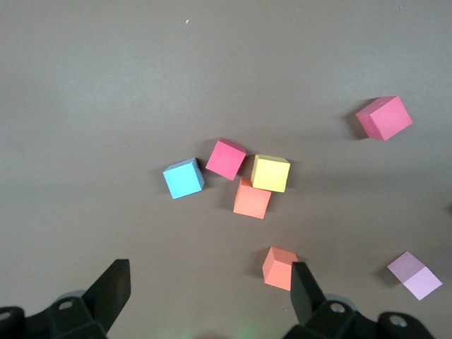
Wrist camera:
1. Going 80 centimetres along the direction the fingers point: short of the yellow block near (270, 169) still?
no
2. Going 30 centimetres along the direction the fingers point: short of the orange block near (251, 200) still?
yes
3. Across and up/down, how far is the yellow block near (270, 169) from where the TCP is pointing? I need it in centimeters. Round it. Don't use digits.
right by nine centimetres / up by three centimetres
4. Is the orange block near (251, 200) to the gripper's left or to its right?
right
